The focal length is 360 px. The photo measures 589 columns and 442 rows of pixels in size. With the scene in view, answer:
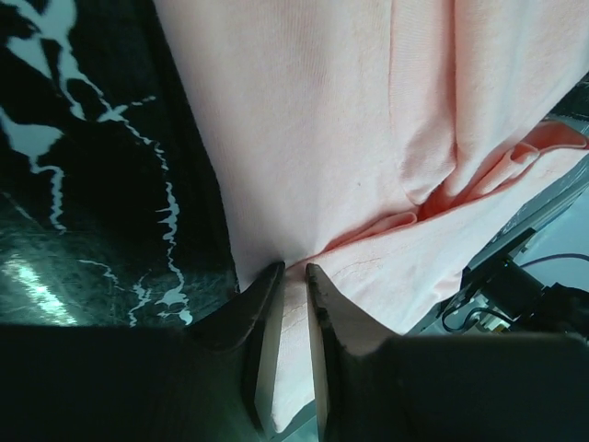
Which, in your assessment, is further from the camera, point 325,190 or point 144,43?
point 325,190

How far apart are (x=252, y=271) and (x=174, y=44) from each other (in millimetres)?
83

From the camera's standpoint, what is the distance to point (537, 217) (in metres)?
0.513

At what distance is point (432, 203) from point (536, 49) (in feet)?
0.243

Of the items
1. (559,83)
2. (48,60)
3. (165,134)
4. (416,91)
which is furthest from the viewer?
(559,83)

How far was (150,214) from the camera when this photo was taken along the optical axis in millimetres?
94

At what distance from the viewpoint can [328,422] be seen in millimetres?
70

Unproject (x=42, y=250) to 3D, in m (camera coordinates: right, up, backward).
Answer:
(-0.058, -0.006, -0.082)

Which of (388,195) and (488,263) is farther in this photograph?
(488,263)

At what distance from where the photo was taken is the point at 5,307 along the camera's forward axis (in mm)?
86

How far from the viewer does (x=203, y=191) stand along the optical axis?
0.329 feet

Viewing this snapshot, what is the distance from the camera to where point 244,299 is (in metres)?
0.100

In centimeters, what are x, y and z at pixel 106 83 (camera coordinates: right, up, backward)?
(-3.6, 2.7, -6.8)

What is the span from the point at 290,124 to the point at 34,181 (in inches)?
2.37

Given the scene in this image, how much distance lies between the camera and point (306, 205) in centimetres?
12.3

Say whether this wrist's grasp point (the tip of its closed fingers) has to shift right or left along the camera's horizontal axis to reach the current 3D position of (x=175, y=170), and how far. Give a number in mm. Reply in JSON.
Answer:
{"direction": "left", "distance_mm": 28}

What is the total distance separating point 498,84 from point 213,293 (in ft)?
0.410

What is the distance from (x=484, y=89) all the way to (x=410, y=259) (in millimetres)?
103

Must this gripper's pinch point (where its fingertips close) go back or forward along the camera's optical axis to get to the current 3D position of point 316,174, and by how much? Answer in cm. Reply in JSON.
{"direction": "back", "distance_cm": 3.4}

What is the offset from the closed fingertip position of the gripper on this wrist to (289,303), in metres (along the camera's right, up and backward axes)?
(-0.001, -0.016, -0.010)

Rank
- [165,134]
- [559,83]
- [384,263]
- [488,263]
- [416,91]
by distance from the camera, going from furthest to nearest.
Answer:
[488,263]
[384,263]
[559,83]
[416,91]
[165,134]

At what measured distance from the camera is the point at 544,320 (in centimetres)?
43.3

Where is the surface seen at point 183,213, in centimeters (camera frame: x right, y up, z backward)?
(-3.2, 0.3, -10.1)

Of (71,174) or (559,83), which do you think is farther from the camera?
(559,83)

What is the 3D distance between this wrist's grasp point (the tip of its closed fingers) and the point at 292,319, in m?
0.032

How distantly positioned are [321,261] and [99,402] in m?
0.123

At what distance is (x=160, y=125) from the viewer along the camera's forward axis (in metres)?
0.080
